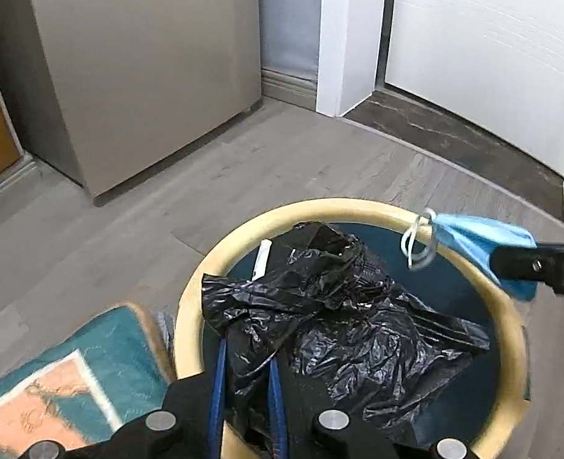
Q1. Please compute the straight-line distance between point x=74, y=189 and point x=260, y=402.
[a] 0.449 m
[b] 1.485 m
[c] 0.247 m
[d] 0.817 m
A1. d

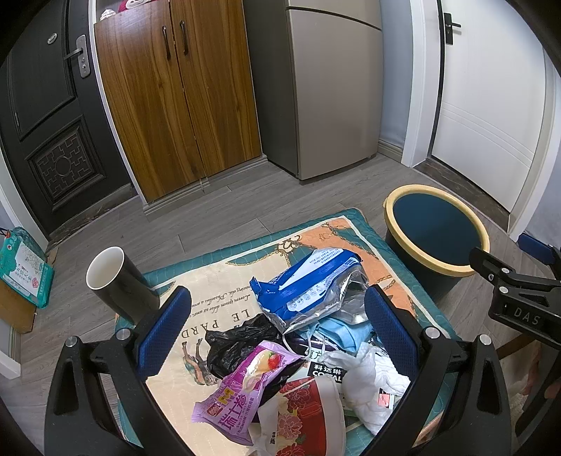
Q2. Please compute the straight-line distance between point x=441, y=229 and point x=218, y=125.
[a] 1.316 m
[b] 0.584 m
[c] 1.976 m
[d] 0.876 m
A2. d

